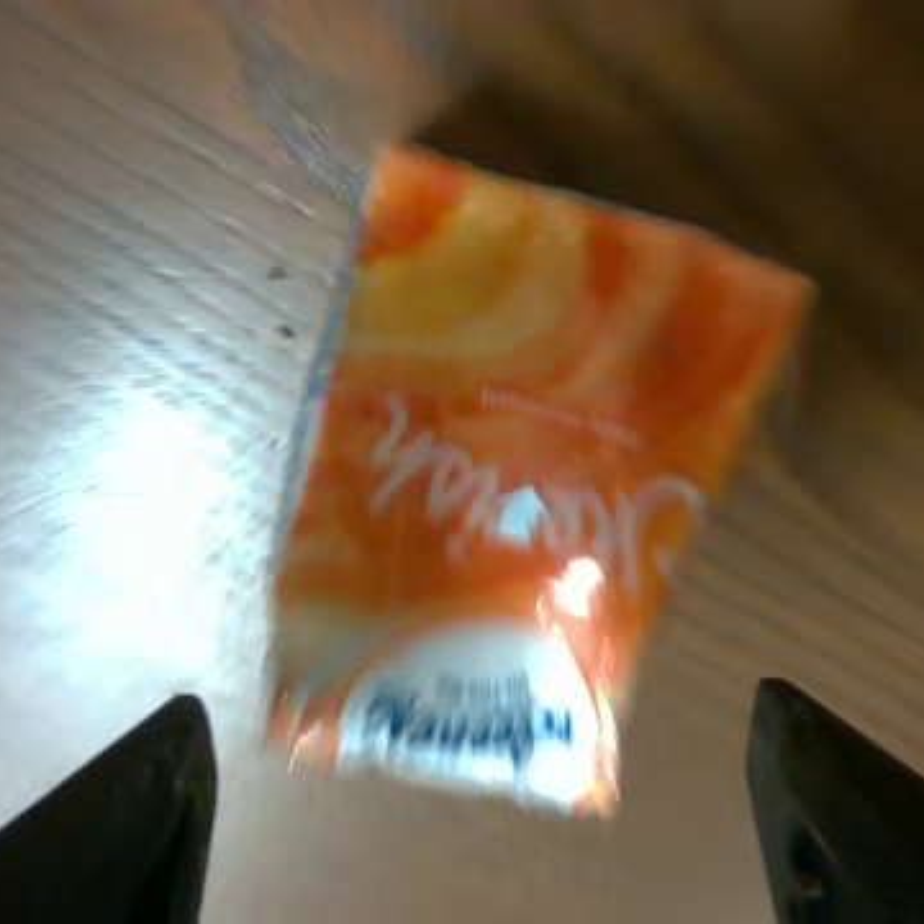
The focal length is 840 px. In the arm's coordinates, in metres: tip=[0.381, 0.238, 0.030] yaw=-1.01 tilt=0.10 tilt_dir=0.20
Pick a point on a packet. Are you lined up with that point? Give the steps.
Packet: at (542, 376)
Spot straight below the gripper: (461, 733)
Gap right in the image ≈ 0.009 m
Gap up in the image ≈ 0.041 m
Image right, in the arm's axes = (cos(yaw), sin(yaw)) = (cos(-1.01), sin(-1.01)) = (0.532, -0.847)
Image up, in the arm's axes = (-sin(yaw), cos(yaw)) = (0.847, 0.532)
Move = gap right × image right + gap up × image up = 0.009 × (0.532, -0.847) + 0.041 × (0.847, 0.532) = (0.040, 0.014) m
New position = tip + move = (0.381, 0.238) + (0.040, 0.014) = (0.421, 0.252) m
Distance to move = √(0.040² + 0.014²) = 0.042 m
Lined up (within 0.02 m)? 0.042 ≥ 0.02, so no
